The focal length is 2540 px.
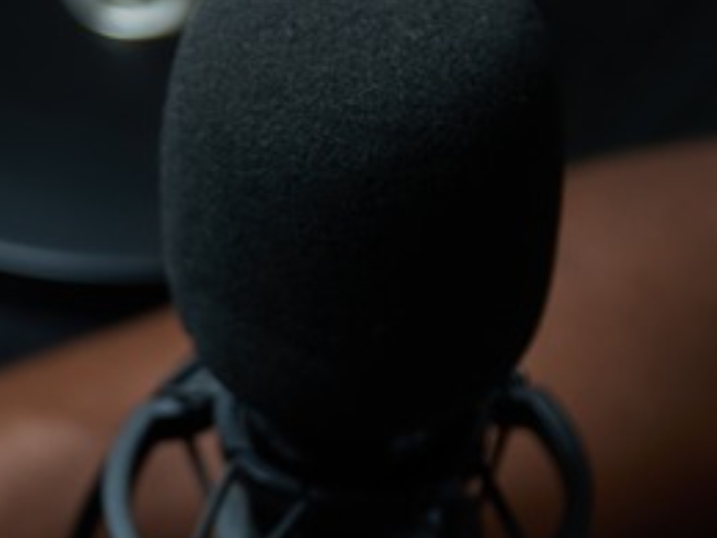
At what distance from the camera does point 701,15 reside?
107 cm

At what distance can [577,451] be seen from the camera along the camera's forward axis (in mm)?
571

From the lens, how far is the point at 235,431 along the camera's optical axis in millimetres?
545

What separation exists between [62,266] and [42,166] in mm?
47

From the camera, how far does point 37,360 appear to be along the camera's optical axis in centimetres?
88

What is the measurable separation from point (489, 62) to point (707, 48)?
61cm

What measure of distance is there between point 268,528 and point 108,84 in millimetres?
446

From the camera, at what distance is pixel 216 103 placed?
46cm

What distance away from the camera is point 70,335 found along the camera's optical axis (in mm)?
928

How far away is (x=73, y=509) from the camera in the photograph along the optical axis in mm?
836

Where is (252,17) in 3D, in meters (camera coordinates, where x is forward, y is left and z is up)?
(0.47, 0.02, 0.05)

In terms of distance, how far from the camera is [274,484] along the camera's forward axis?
1.75 ft

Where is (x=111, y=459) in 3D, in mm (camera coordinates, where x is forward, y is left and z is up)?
(568, 55, -43)

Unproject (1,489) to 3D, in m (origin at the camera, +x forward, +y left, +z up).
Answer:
(0.83, 0.12, -0.07)

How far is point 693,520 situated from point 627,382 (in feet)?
0.17

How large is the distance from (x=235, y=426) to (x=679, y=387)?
0.35 m

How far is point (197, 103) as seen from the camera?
470mm
